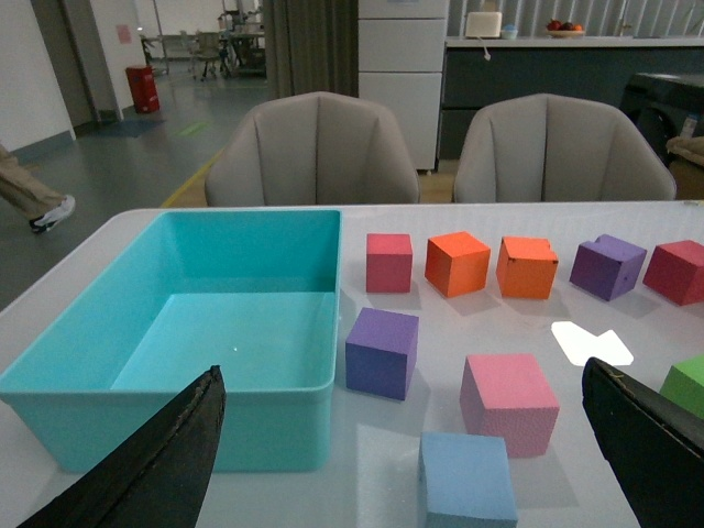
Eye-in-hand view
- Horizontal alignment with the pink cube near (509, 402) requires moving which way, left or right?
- Looks like right.
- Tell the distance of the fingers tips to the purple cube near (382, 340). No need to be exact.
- That's about 31 cm.
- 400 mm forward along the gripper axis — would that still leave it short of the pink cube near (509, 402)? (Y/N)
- N
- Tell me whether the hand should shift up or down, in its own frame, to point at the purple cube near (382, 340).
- It's down in the gripper's frame.
